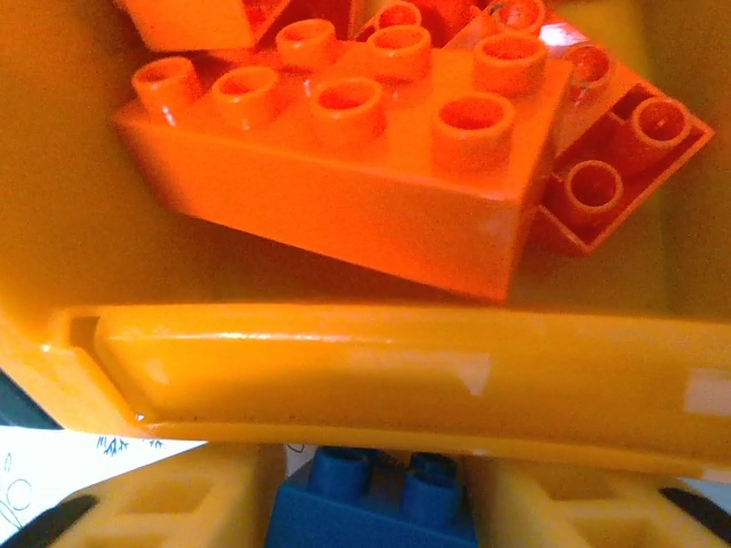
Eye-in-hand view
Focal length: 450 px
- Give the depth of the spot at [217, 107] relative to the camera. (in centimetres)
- 6.3 centimeters
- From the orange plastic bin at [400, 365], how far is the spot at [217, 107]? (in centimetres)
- 4.4 centimeters
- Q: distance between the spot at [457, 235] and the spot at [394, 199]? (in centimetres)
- 0.9 centimeters
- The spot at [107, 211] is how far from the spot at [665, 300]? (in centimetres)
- 10.5 centimeters
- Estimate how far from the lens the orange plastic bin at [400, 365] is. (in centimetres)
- 5.5 centimeters
